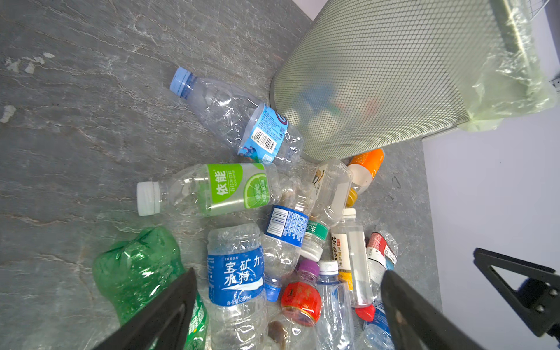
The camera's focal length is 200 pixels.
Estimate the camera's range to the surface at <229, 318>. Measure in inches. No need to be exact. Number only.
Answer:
8
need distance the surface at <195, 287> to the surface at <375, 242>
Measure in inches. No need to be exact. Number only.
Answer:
16
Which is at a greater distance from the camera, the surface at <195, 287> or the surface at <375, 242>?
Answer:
surface at <375, 242>
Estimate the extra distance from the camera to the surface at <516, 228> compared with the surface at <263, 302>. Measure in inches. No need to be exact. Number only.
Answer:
13
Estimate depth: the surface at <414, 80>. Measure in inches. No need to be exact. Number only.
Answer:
8
